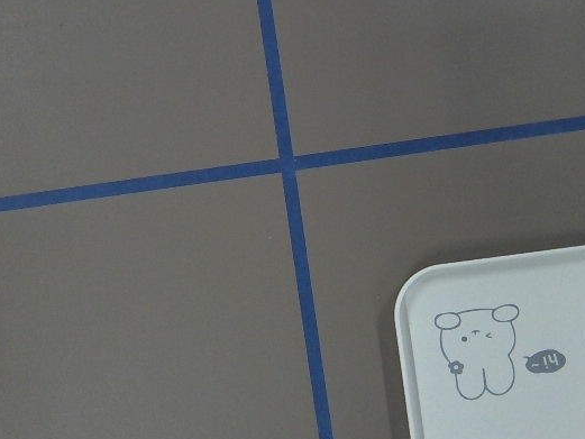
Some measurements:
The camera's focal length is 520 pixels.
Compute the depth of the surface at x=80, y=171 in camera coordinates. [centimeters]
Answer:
37
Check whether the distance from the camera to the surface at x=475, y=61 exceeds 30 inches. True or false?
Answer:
False
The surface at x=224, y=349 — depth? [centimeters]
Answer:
37
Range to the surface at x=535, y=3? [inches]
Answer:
15
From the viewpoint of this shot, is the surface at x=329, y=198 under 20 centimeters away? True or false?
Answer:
False
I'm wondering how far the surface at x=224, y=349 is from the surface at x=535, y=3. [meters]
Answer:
0.33
